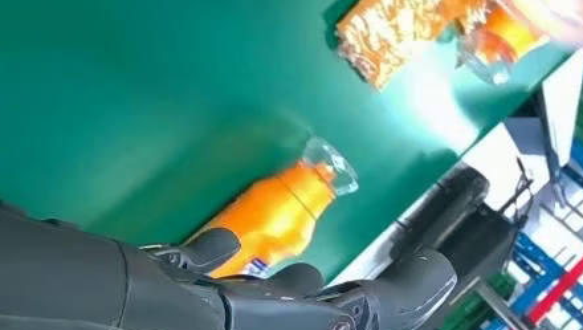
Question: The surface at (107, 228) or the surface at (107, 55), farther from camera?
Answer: Between the surface at (107, 228) and the surface at (107, 55), the object deeper in the scene is the surface at (107, 228).

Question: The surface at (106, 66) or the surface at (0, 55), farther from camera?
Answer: Between the surface at (106, 66) and the surface at (0, 55), the object deeper in the scene is the surface at (106, 66).

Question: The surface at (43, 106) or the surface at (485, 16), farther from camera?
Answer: Between the surface at (43, 106) and the surface at (485, 16), the object deeper in the scene is the surface at (485, 16).

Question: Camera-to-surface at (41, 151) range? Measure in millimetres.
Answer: The camera is separated from the surface at (41, 151) by 356 millimeters.

